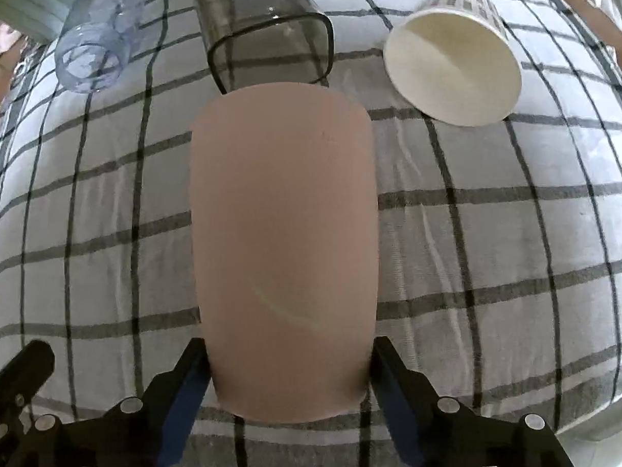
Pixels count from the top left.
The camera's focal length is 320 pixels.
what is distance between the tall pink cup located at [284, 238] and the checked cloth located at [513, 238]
approximately 5.3 inches

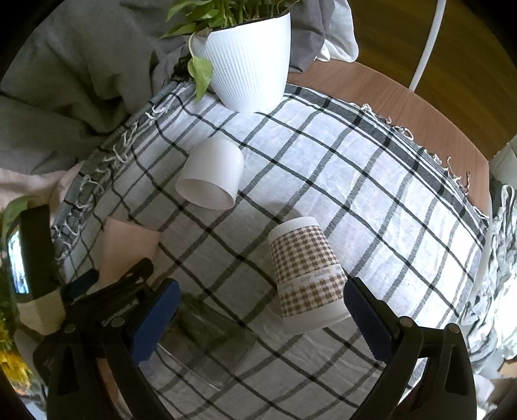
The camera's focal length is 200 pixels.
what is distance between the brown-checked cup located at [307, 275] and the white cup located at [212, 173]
approximately 4.9 inches

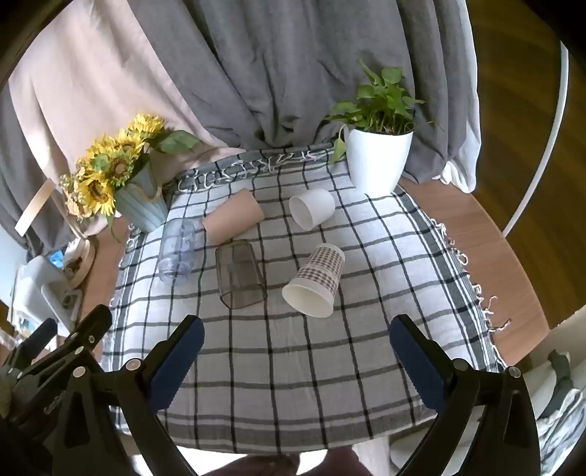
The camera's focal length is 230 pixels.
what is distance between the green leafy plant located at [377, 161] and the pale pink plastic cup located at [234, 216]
approximately 11.4 inches

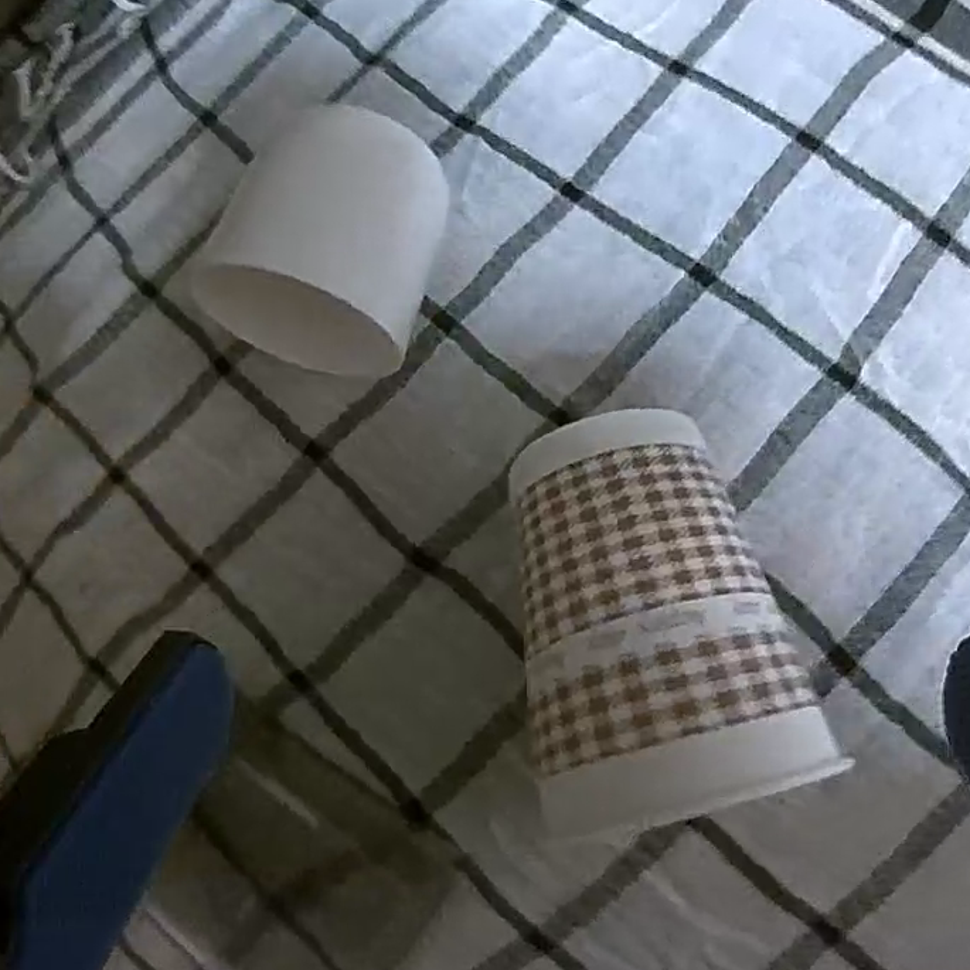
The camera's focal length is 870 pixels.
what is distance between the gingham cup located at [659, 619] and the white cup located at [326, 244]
approximately 5.1 inches

